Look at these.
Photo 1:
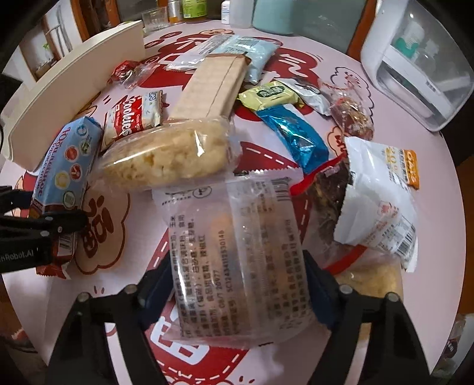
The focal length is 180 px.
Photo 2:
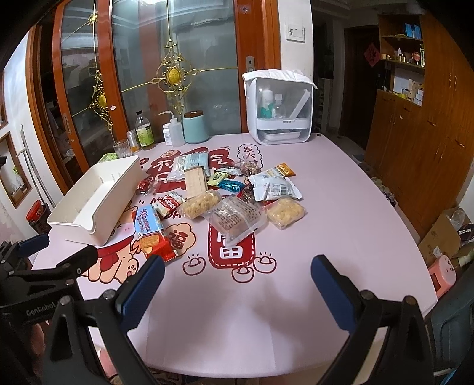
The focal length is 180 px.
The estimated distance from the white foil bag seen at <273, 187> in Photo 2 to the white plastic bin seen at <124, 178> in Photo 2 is 407 millimeters.
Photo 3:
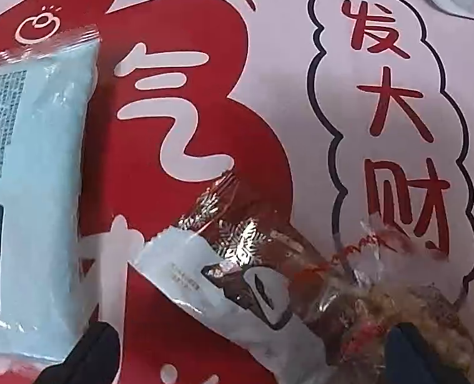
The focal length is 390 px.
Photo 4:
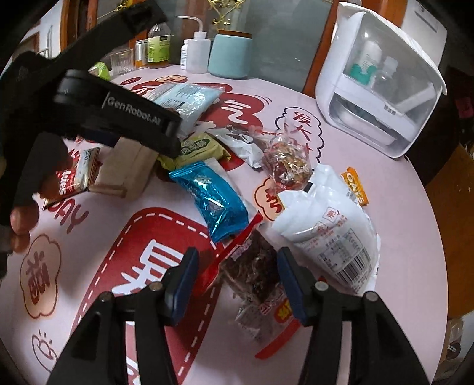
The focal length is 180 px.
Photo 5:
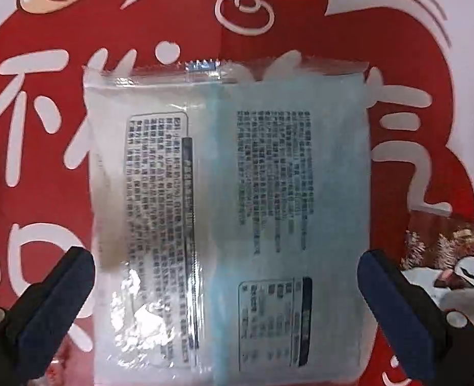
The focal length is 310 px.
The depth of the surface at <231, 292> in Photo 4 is 120 millimeters.
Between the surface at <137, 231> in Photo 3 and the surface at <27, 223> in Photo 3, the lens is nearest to the surface at <27, 223> in Photo 3.
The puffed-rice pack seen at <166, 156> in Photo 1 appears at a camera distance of 103 millimeters.
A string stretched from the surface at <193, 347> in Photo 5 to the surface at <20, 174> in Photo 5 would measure 130 millimeters.
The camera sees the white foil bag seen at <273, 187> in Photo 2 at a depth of 419 millimeters.
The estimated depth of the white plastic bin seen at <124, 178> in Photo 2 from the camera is 439 millimeters.
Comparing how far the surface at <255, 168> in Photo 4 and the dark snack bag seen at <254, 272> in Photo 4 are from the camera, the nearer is the dark snack bag seen at <254, 272> in Photo 4.
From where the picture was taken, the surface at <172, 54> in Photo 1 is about 232 millimeters away.
